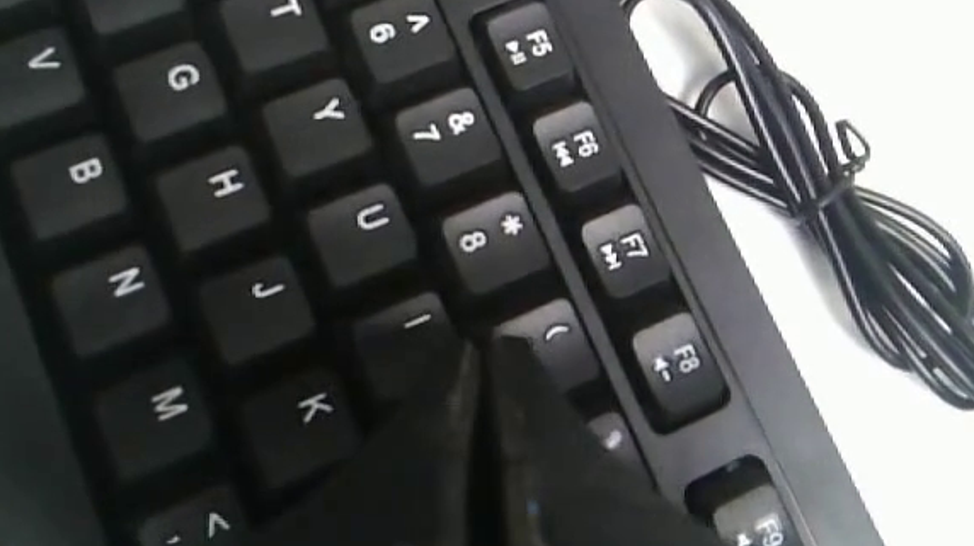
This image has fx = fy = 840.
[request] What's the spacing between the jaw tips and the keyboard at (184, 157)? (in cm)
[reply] It's 6 cm.
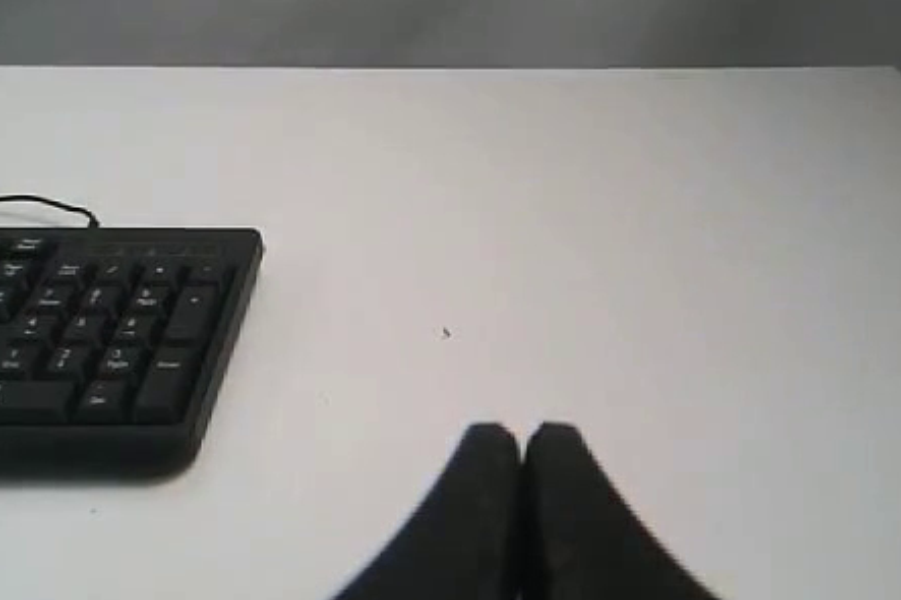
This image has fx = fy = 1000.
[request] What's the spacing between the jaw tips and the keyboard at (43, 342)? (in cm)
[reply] It's 32 cm.
